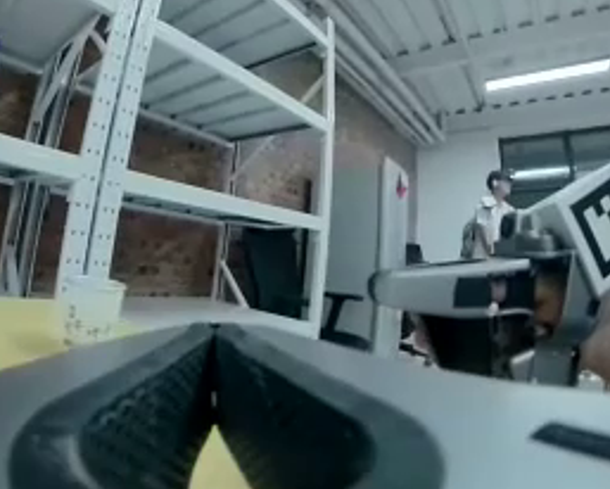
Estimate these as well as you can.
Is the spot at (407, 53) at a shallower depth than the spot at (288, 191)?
no
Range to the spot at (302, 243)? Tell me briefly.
I'd estimate 2.59 m.
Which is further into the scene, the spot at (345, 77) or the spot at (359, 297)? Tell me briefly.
the spot at (345, 77)
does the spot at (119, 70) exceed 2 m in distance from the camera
no
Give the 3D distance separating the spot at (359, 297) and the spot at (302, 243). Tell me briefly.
It's about 0.66 m.
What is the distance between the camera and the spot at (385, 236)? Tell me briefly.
2.31 m, roughly.
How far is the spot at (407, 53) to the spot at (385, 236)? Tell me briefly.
Around 2.12 m.
